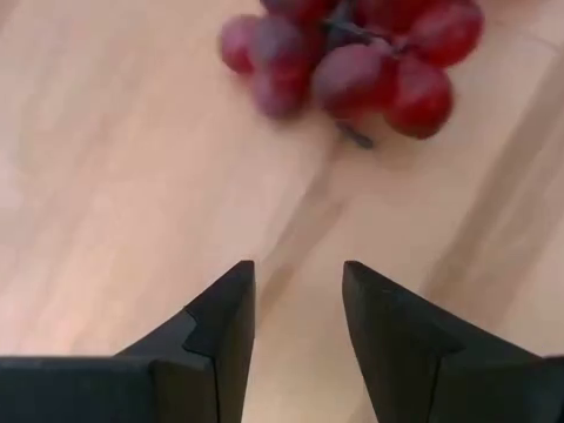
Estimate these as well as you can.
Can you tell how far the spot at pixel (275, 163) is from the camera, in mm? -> 132 mm
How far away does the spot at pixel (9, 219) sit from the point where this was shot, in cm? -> 14.1 cm
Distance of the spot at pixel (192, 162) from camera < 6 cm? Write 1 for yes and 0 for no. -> 0
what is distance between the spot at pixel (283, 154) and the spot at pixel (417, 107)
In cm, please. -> 4.5 cm
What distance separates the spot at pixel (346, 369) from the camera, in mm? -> 122 mm
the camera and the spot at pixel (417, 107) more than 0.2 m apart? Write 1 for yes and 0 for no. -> 0
